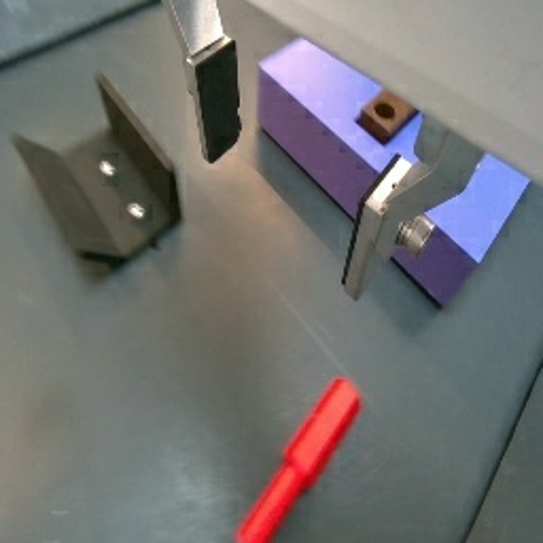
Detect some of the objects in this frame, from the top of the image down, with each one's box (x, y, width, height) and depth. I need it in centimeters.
purple rectangular block: [259, 40, 269, 265]; 29.8 cm
black metal bracket: [13, 74, 167, 187]; 29.6 cm
brown square nut: [358, 91, 60, 53]; 29.4 cm
red screwdriver: [235, 378, 128, 165]; 20.4 cm

